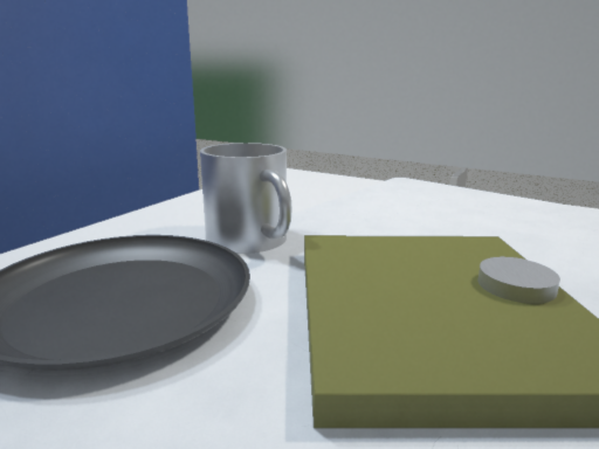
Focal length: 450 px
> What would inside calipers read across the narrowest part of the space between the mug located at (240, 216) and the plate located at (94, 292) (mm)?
19 millimetres
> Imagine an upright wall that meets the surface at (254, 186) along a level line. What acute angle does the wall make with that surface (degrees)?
0 degrees
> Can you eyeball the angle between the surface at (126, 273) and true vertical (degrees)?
90 degrees
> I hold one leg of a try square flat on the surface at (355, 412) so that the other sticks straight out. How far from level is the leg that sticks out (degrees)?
0 degrees
